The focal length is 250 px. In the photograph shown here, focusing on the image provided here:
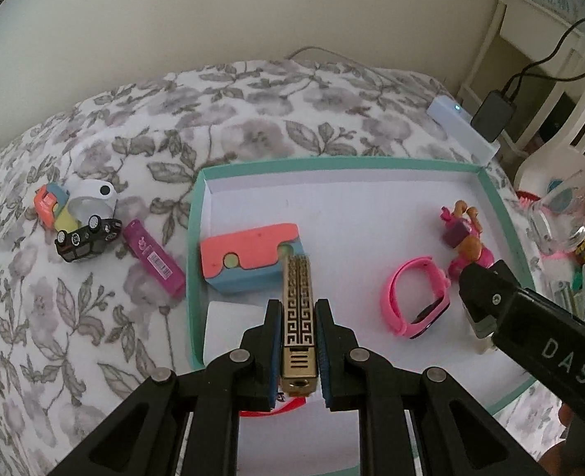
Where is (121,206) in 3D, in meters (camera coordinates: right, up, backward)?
(-0.165, 0.031, -0.204)

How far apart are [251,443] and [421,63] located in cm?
60.5

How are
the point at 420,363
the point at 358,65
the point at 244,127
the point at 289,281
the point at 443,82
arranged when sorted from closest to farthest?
the point at 289,281 < the point at 420,363 < the point at 244,127 < the point at 358,65 < the point at 443,82

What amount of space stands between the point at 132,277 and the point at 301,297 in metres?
0.149

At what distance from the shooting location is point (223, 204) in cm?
20.6

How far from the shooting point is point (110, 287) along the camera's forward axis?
170mm

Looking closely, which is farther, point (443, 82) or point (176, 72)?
point (443, 82)

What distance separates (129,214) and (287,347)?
0.636 feet

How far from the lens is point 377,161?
20.7cm

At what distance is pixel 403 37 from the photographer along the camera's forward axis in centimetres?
32.1

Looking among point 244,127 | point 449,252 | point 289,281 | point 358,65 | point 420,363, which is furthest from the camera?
point 358,65

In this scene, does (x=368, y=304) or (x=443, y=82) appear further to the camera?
(x=443, y=82)

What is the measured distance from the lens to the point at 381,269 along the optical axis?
187 millimetres

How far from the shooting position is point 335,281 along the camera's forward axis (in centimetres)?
18.2

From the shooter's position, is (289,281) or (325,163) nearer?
(289,281)

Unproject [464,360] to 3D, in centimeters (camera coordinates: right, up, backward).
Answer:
(14.1, -10.0, -15.5)

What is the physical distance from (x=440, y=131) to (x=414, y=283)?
0.753 feet

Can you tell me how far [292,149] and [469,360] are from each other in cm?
25.4

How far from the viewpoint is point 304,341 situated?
3.82 inches

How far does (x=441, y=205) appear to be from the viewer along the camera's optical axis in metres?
0.220

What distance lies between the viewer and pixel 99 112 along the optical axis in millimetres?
278

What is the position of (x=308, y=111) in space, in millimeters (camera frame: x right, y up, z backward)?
(18, 146, -270)

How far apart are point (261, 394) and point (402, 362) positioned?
0.134 metres
